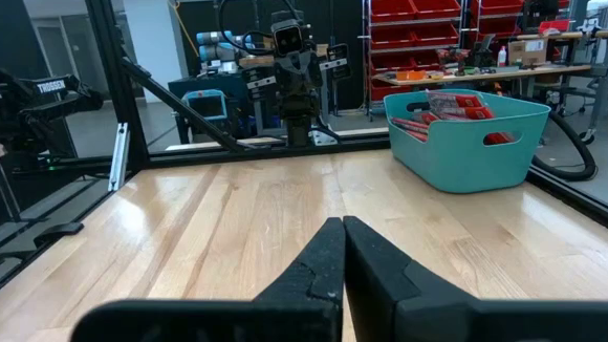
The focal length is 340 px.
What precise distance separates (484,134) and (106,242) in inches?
21.48

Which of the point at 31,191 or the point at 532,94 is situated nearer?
the point at 31,191

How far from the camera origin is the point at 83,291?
0.372 meters

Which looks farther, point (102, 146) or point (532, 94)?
point (102, 146)

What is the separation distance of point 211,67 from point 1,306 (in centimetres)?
269.8

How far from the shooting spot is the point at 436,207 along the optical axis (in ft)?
1.596

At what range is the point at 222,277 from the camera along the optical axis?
378mm

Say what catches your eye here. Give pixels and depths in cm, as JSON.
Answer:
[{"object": "basket", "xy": [468, 139], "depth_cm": 47.0}]

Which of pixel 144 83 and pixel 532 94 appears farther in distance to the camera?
pixel 532 94

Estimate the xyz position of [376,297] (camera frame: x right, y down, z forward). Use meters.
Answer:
(0.015, 0.025, 0.068)

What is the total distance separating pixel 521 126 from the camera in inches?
18.30

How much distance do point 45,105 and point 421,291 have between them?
34.89 inches

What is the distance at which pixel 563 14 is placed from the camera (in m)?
3.615

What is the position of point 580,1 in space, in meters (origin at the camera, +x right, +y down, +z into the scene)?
(3.096, -1.897, 3.725)

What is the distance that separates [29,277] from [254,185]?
335 millimetres

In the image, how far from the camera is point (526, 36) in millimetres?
3136

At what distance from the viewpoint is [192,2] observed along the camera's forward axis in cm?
441.3

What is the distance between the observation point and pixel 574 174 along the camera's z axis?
241.9cm
